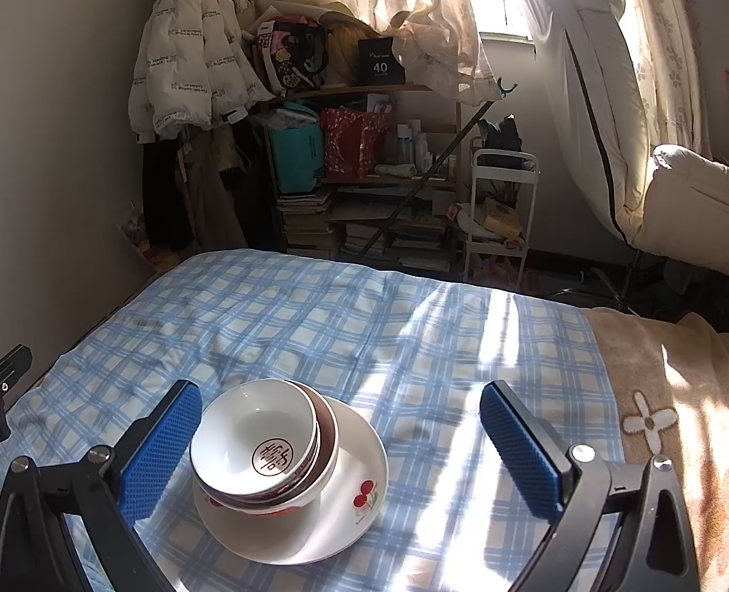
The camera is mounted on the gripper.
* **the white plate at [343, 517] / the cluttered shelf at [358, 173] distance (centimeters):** 104.3
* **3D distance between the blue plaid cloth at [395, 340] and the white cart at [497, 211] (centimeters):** 68.4
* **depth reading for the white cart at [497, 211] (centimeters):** 93.0
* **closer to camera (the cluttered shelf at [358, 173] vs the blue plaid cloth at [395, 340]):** blue plaid cloth
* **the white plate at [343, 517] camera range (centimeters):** 24.5
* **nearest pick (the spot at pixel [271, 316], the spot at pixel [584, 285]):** spot at pixel [271, 316]
